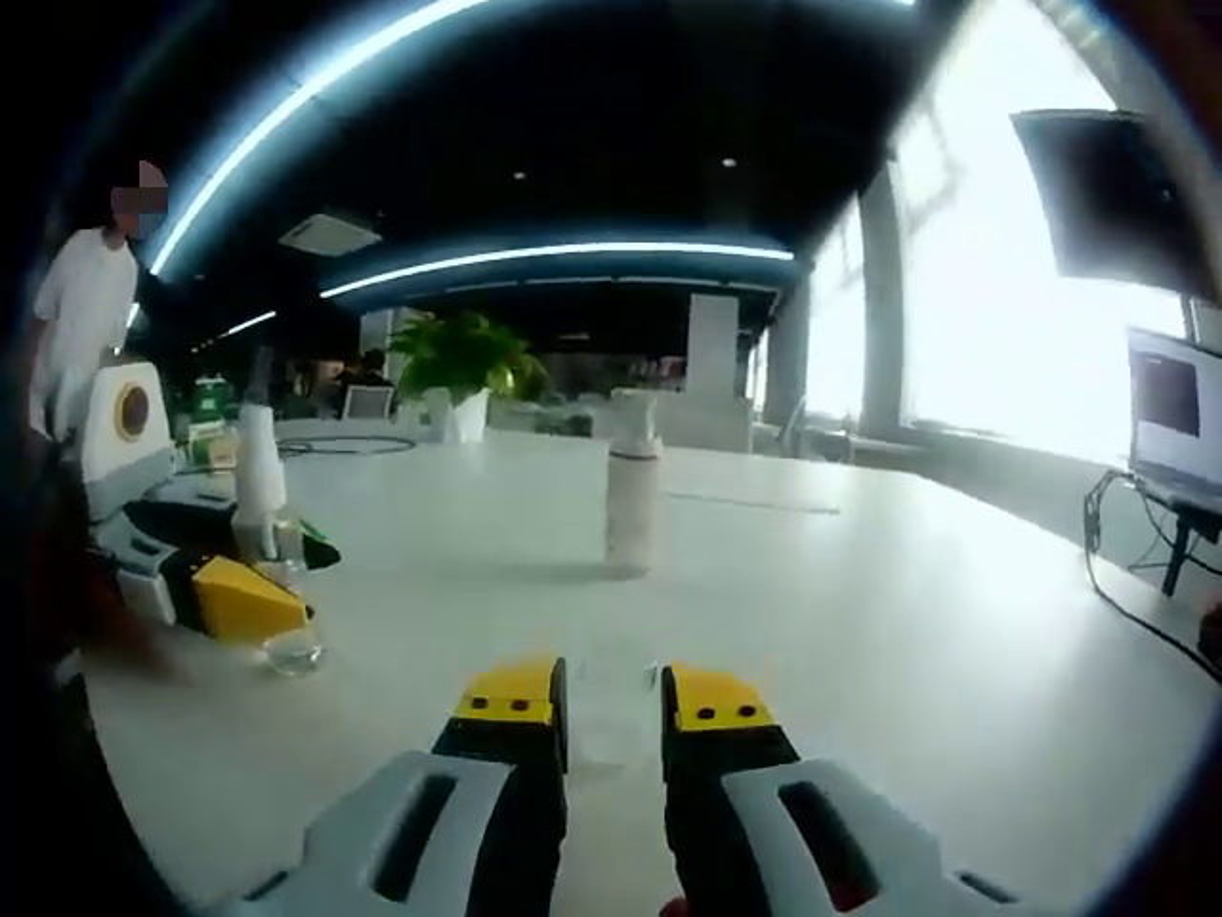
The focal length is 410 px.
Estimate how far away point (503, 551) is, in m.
0.295
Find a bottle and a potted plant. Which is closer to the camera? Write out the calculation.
Bottle: at (634, 472), depth ≈ 25.7 cm
Potted plant: at (464, 358), depth ≈ 79.8 cm
Comparison: 25.7 < 79.8
Closer: bottle
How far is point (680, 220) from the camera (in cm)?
308.3
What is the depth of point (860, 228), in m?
2.181
